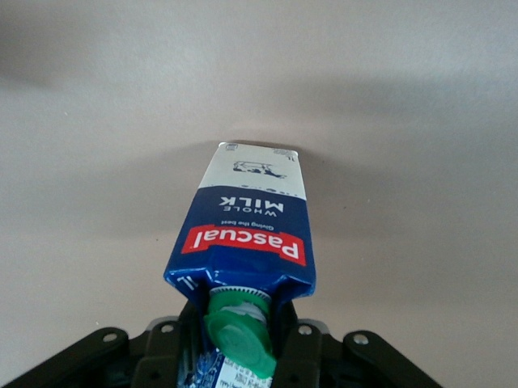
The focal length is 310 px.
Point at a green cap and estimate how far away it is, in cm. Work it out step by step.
Position in the image: (239, 335)
Edges: (211, 339), (267, 331)
Size in the image = sqrt((267 - 211)^2 + (339 - 331)^2) = 57 px
Real size ≈ 2.4 cm
Distance from the camera = focal length * real size / size in the image = 310 * 2.4 / 57 = 13.1 cm
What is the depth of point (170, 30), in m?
0.28
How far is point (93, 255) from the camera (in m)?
0.37
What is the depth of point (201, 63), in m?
0.29
